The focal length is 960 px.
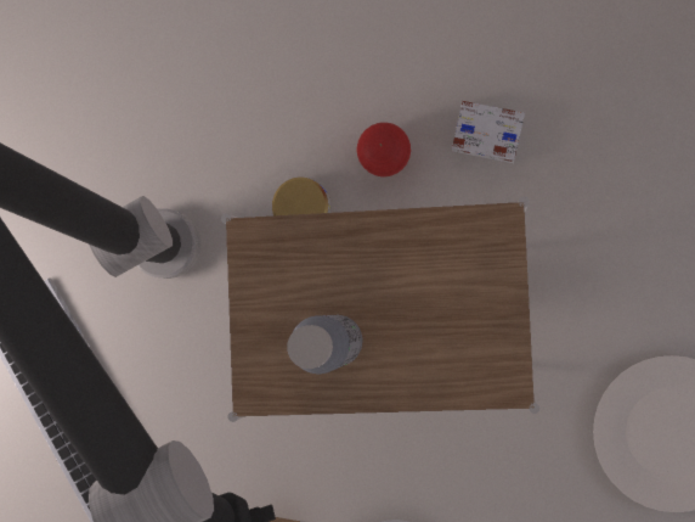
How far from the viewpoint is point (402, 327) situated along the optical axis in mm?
791

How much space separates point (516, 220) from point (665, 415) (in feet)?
2.318

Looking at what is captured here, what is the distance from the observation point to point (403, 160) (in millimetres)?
1381

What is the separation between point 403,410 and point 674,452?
723mm

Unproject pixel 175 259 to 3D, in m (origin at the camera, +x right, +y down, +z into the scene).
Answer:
(-0.258, -0.002, 1.439)

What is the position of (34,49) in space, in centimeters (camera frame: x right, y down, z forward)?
(-49.6, -33.5, 152.3)

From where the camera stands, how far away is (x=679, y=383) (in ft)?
4.458

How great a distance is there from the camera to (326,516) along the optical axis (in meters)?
1.425

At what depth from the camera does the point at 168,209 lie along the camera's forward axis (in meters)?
1.447

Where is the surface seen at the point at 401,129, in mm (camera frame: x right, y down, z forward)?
(78, -190, 1390)

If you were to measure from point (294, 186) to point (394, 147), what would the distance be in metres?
0.163

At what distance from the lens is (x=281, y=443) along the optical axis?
4.723 feet

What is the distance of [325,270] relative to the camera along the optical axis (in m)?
0.802

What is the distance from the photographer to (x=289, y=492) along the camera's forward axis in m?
1.434

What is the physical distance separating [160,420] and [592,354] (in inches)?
25.74

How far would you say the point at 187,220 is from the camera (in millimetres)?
1443
